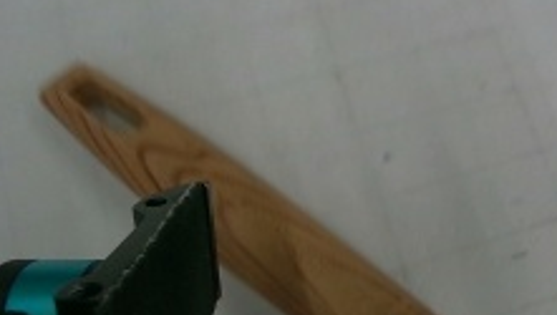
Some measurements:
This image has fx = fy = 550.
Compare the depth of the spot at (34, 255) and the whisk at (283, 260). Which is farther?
The spot at (34, 255)
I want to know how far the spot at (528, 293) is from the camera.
13.2 cm
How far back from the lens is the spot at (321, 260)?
12.2 cm
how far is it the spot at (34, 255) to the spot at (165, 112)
4.9 cm
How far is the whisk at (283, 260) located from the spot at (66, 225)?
6.4 cm
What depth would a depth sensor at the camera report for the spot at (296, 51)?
15.5 cm
